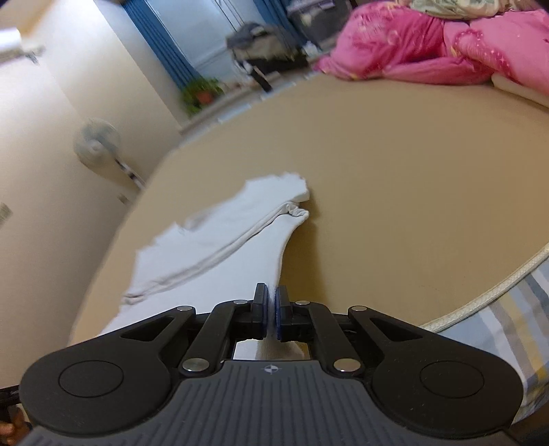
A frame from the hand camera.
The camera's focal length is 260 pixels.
Estimate, in the real 3D scene, the distance from the standing fan at (x=98, y=141) to the spot at pixel (x=175, y=135).
A) 1.2 feet B) 2.3 feet
B
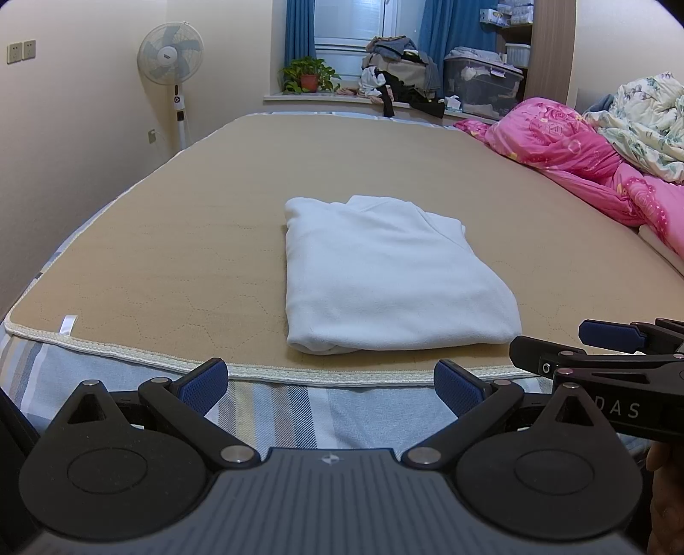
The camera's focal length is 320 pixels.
Estimate, in the real 3D scene, the distance from the pink quilt at (x=577, y=158) to the storage bin at (x=479, y=86).
A) 4.3 feet B) 12.5 feet C) 7.4 feet D) 21.2 feet
A
